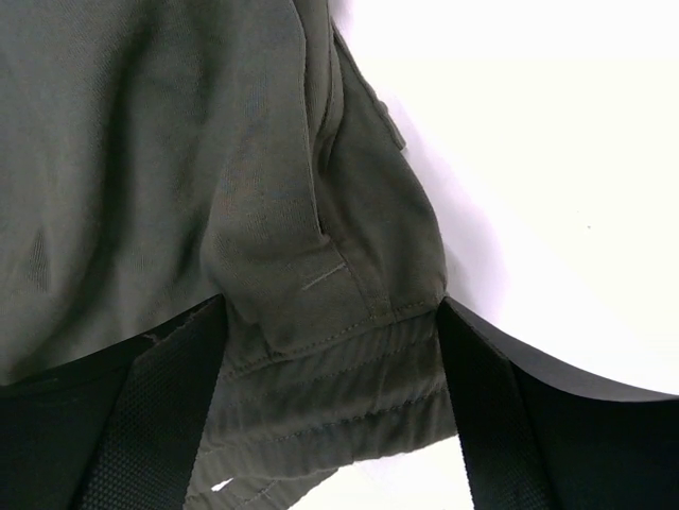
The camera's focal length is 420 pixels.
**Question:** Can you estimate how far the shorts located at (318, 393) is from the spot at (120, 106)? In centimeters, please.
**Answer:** 11.3

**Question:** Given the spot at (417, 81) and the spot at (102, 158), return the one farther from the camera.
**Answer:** spot at (417, 81)

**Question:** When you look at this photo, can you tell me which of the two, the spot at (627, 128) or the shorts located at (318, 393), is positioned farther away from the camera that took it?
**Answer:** spot at (627, 128)

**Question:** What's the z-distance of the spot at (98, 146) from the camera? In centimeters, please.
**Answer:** 13.3

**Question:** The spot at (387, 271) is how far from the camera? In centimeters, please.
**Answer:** 13.9

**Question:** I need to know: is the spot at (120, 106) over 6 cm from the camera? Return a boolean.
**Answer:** True

